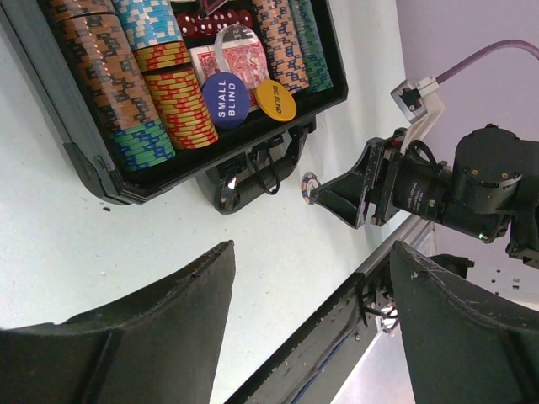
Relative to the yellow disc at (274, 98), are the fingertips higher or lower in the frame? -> Lower.
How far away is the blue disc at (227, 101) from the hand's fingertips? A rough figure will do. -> Around 208 mm.
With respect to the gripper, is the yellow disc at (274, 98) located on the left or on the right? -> Left.
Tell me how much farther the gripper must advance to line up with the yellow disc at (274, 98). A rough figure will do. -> Around 229 mm.
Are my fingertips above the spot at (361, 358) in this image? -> Yes.
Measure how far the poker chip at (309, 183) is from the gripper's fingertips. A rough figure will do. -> Around 325 mm.
